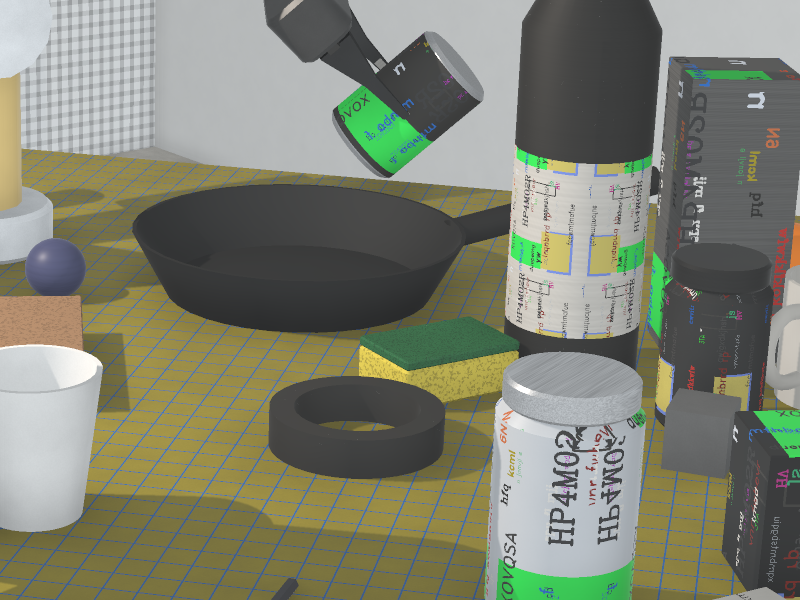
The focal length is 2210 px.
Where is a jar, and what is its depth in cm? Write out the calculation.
Location: (565, 479)
Endpoints: (491, 473), (640, 482)
Size in pixels = √((640 - 491)² + (482 - 473)²) = 149 px
Physical size ≈ 7.3 cm
Distance = focal length × physical size / size in pixels = 2210 × 7.3 / 149 = 108.3 cm
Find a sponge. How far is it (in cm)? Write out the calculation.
Location: (441, 357)
Endpoints: (365, 376), (518, 348)
Size in pixels = √((518 - 365)² + (376 - 348)²) = 156 px
Physical size ≈ 9.9 cm
Distance = focal length × physical size / size in pixels = 2210 × 9.9 / 156 = 140.2 cm
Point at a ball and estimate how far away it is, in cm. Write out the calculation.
Location: (55, 267)
Endpoints: (25, 267), (85, 267)
Size in pixels = 85 - 25 = 60 px
Physical size ≈ 4.1 cm
Distance = focal length × physical size / size in pixels = 2210 × 4.1 / 60 = 151.0 cm
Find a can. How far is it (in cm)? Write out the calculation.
Location: (421, 92)
Endpoints: (351, 151), (462, 59)
Size in pixels = √((462 - 351)² + (151 - 59)²) = 144 px
Physical size ≈ 12.0 cm
Distance = focal length × physical size / size in pixels = 2210 × 12.0 / 144 = 184.2 cm
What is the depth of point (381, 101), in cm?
180.4
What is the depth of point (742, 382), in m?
1.338
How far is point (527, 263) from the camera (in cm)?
140.5
